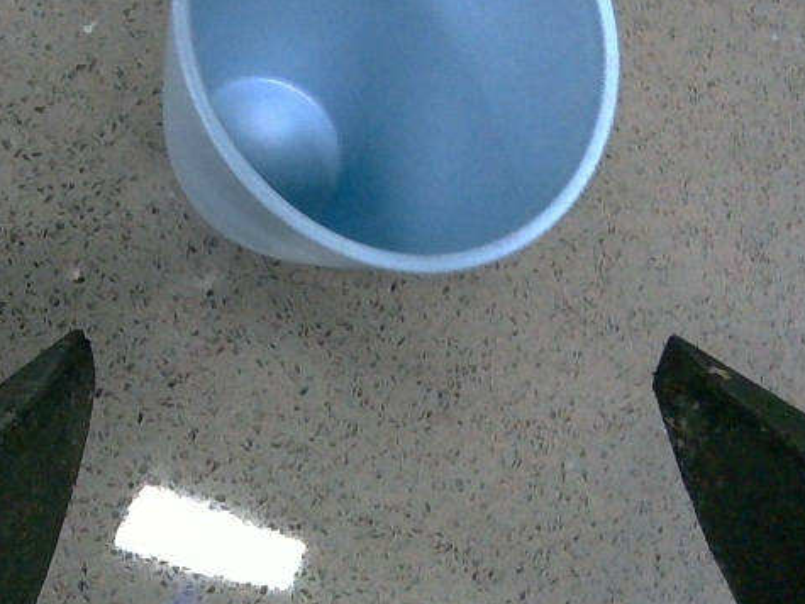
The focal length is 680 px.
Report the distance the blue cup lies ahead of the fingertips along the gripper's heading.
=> 9.7 centimeters
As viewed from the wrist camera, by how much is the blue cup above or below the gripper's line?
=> Up: 2.3 centimeters
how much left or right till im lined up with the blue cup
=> Right: 1.4 centimeters
